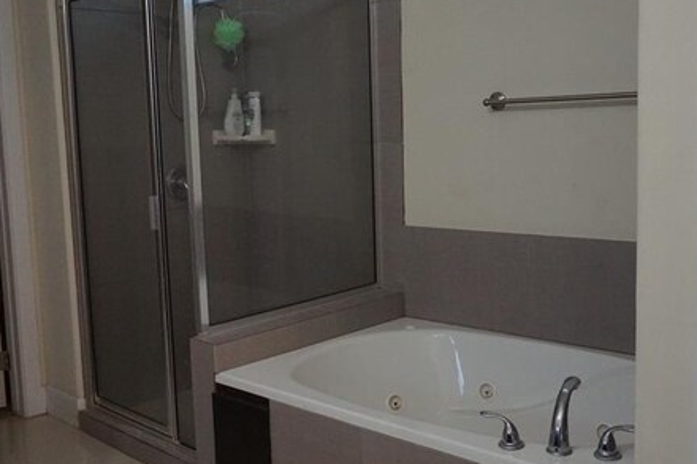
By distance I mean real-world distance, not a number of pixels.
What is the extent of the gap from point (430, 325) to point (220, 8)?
143 cm

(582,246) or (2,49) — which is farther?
(2,49)

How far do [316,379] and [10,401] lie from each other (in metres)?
1.72

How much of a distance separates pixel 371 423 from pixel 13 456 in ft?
5.68

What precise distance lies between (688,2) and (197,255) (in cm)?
189

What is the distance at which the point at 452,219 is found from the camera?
315cm

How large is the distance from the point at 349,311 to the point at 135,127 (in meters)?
1.09

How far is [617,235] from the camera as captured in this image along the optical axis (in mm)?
2714

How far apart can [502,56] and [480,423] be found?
4.29 ft

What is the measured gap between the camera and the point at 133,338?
328 cm

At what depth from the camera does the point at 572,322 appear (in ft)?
9.35

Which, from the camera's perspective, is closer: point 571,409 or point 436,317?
point 571,409

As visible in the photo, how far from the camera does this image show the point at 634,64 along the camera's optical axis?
2.59 metres

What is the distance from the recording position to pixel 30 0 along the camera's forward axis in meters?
3.36

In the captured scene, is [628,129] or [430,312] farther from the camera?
[430,312]

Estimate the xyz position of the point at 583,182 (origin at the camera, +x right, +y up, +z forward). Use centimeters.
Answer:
(80, 17, 278)

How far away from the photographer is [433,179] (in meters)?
3.20

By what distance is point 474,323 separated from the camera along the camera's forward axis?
3.12 m

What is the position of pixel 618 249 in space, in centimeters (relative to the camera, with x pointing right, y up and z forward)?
(89, -6, 270)

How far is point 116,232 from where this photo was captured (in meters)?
3.29

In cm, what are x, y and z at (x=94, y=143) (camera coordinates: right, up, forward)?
(-104, 36, 330)
